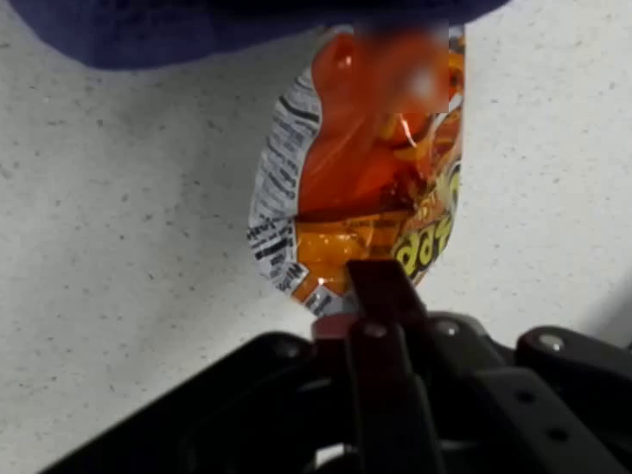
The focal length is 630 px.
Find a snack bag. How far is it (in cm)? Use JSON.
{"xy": [356, 177], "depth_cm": 17.1}
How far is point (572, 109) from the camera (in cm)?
29.8
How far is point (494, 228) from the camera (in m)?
0.327
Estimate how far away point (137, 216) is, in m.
0.237
